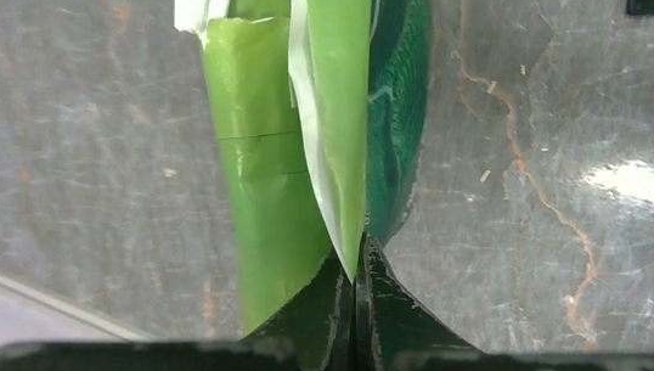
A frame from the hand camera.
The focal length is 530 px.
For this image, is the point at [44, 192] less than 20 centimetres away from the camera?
no
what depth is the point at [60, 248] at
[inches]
Roughly 19.3 inches.
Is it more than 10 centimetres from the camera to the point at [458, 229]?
yes
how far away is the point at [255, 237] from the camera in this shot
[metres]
It's about 0.143 metres away.
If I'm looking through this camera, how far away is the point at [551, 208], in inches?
Somewhere near 12.8 inches.
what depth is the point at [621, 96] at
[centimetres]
It's 29.8 centimetres away.
